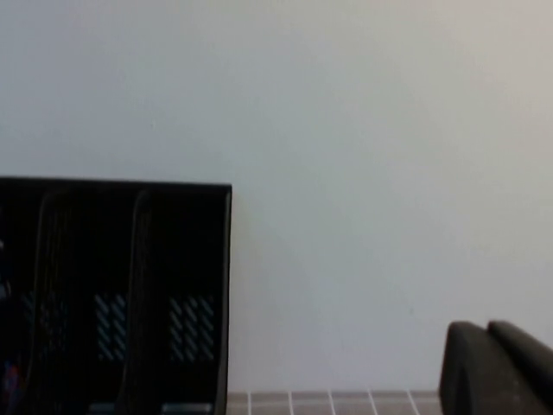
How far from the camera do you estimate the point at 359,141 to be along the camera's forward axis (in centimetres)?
57.1

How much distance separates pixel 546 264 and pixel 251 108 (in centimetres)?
38.7

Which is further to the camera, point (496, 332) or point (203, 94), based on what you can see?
point (203, 94)

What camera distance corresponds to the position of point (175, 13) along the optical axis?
535 mm

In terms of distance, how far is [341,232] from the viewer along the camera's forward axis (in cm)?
59.0

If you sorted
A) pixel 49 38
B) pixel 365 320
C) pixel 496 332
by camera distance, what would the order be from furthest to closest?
pixel 365 320 → pixel 49 38 → pixel 496 332

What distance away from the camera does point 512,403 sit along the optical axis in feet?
0.266

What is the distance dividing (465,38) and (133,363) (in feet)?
1.534

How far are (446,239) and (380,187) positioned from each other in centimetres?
10.0

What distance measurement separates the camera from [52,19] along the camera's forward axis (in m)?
0.527

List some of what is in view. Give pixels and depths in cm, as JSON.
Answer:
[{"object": "stand", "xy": [112, 295], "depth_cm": 56.4}]

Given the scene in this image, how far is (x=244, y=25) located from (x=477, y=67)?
25.0cm

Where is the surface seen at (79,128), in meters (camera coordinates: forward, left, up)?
(0.550, 0.203, 0.094)

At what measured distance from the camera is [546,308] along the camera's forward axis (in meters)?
0.632

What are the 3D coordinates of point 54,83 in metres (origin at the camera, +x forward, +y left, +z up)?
(0.540, 0.226, 0.138)

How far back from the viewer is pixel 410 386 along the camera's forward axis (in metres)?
0.645

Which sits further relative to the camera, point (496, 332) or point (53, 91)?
point (53, 91)

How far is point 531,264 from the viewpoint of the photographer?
617mm
